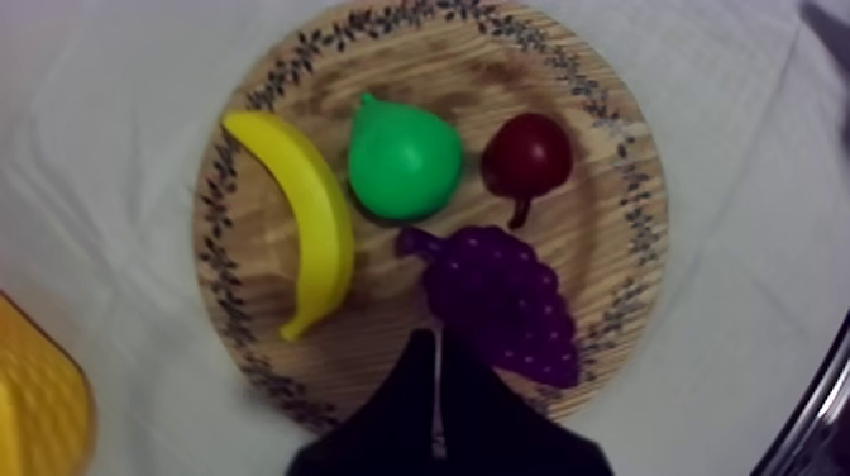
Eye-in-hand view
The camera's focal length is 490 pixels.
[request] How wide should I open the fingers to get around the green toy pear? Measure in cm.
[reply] roughly 6.5 cm
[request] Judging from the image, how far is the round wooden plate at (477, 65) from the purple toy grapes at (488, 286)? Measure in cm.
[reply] roughly 15.1 cm
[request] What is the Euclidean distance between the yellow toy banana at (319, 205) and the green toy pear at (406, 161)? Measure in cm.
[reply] roughly 6.3 cm
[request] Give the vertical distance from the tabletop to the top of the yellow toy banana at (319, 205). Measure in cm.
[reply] roughly 4.1 cm
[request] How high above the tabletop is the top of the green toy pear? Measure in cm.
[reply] roughly 6.2 cm
